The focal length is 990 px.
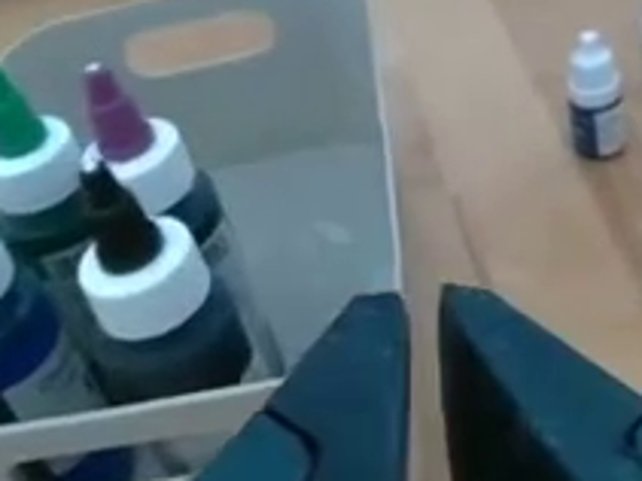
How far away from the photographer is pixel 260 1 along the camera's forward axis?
361mm

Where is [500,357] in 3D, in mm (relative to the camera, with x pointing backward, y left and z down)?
(-87, -16, 10)

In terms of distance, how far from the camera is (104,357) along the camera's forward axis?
0.243 m

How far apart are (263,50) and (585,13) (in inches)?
6.32

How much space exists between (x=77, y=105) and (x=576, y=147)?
0.192 meters

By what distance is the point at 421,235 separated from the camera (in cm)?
36.0

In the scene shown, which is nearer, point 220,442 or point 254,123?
point 220,442

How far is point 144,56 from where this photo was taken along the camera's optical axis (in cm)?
37.7

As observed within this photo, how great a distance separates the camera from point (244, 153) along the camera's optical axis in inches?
16.00

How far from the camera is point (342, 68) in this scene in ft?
1.238

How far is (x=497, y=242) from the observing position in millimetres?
348

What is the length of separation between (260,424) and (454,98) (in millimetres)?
356

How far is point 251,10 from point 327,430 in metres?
0.308

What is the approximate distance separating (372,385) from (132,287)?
0.507 ft

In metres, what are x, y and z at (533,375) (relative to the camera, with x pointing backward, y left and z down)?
(-0.083, -0.018, 0.011)

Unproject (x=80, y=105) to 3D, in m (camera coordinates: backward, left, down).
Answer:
(-0.381, 0.094, -0.053)

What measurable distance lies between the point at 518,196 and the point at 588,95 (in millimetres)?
44

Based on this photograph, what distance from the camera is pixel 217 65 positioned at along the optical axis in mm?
380

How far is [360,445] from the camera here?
0.071m
